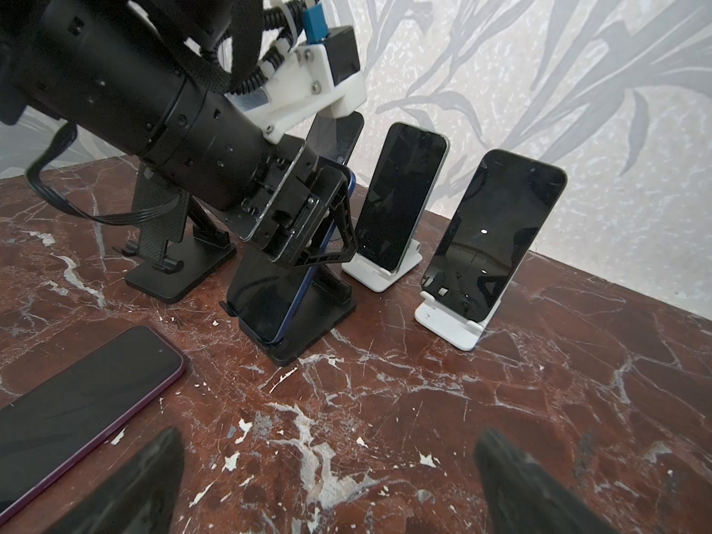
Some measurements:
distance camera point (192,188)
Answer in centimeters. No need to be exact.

~17 cm.

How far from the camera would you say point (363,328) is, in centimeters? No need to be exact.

~32 cm.

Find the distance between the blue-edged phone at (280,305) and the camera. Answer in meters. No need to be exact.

~0.24 m.

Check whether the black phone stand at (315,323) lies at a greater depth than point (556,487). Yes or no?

Yes.

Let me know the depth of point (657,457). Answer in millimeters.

~270 mm.

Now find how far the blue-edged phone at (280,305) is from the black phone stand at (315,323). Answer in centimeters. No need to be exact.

~7 cm.

